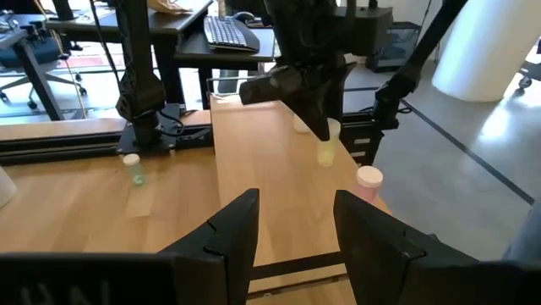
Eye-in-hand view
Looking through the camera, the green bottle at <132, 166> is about 518 mm away.
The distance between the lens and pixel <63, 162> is 596 mm.
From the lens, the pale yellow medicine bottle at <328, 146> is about 356 mm away.
